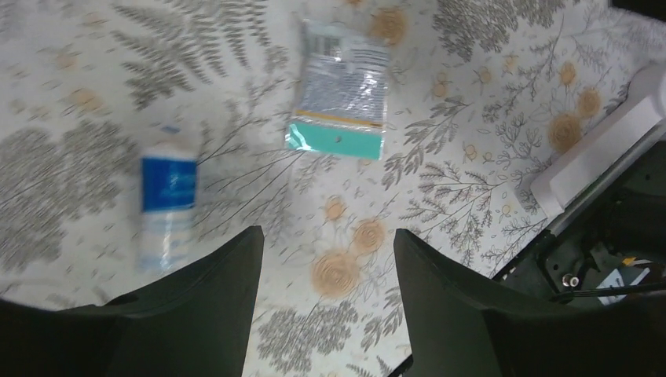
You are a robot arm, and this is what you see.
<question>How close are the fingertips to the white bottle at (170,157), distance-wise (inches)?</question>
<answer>5</answer>
